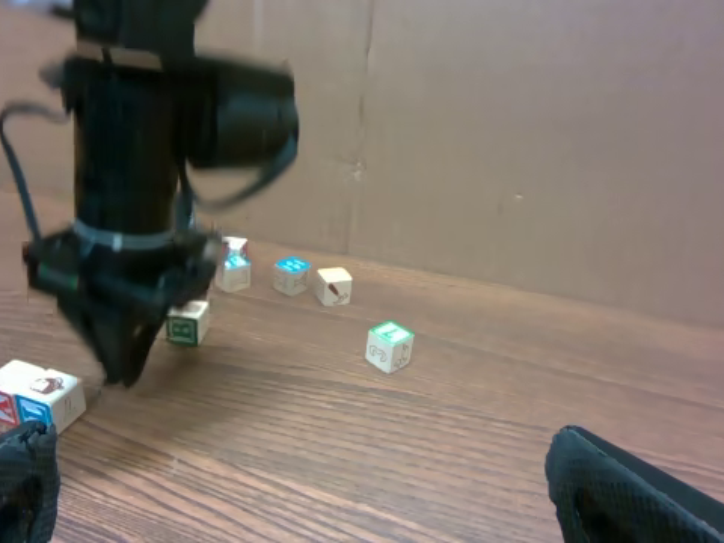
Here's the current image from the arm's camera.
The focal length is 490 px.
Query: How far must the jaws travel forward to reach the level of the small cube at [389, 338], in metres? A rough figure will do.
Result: 0.29
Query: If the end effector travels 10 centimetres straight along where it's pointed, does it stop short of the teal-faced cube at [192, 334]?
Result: Yes.
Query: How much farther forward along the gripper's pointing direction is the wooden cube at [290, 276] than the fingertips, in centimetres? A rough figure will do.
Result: 41
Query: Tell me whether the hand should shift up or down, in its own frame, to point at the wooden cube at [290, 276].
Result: down
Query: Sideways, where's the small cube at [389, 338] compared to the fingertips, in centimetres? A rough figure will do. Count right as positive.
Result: 6
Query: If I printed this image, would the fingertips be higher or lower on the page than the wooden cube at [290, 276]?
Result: Lower.
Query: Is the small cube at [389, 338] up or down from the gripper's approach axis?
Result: down
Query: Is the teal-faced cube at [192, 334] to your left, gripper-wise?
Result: Yes.
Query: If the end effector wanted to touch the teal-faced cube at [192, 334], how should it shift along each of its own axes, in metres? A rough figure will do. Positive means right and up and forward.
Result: -0.11, -0.16, 0.30
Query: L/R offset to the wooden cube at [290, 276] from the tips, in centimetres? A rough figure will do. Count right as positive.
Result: -3
